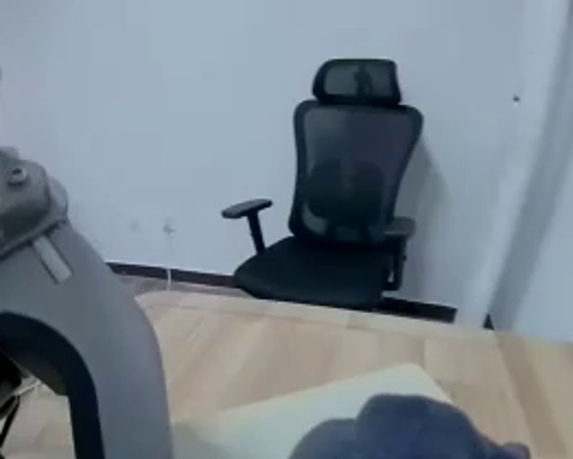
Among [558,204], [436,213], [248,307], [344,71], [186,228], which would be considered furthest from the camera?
[186,228]

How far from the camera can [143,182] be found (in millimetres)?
2002

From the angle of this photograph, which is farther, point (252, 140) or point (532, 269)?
point (252, 140)

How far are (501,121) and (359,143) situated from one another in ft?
2.08

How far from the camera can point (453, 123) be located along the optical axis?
4.471 feet

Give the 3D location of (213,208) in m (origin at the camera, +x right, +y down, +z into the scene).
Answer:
(-0.399, -0.119, 1.906)

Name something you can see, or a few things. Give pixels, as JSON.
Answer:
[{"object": "board", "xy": [307, 409]}]

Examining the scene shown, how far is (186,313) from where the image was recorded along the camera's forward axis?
352mm

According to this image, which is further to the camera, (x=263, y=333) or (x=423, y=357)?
(x=263, y=333)

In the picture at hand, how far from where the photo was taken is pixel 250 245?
1.91m

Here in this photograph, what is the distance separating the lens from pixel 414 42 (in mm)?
1342

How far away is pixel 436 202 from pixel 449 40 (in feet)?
2.35

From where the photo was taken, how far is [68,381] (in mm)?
77

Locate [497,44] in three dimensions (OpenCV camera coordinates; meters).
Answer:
(0.809, -0.844, 1.215)

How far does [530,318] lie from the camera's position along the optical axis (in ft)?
3.29

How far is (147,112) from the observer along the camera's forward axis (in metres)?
1.85

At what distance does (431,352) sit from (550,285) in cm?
100.0

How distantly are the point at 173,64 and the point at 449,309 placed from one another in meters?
1.91
